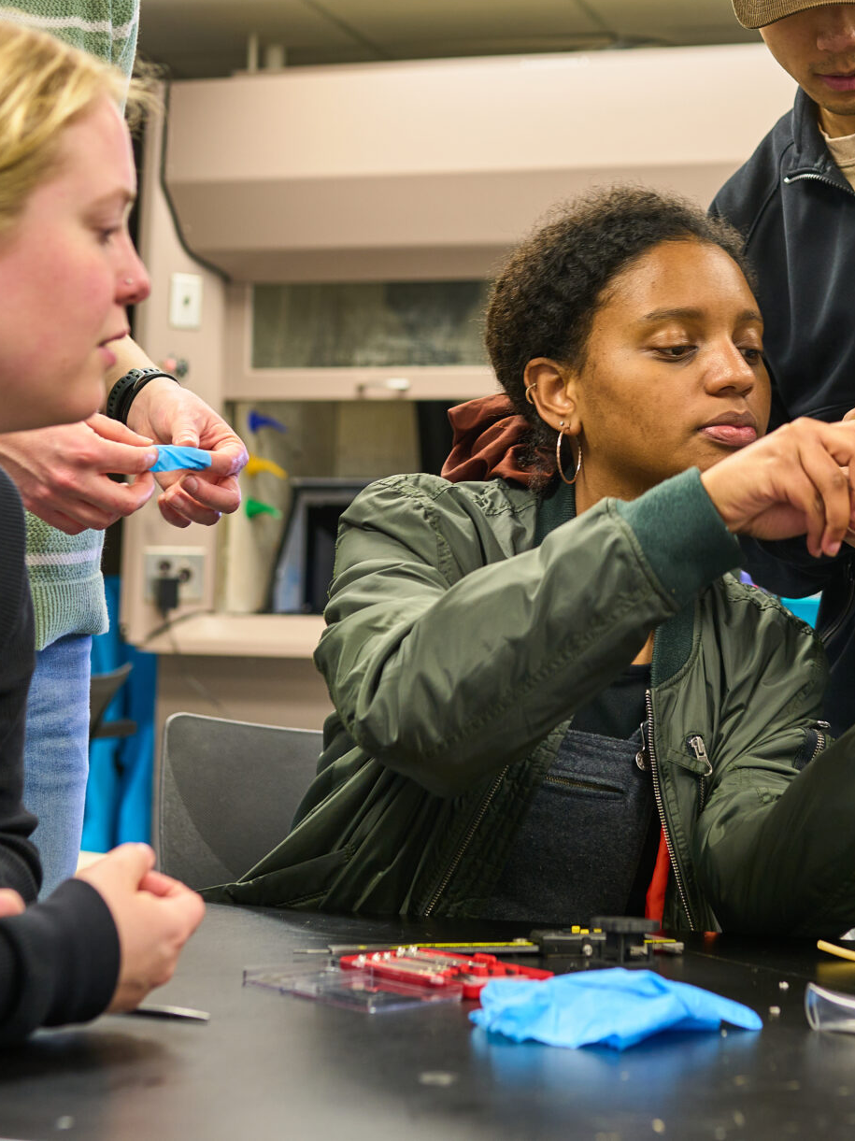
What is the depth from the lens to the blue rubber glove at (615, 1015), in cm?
107.2
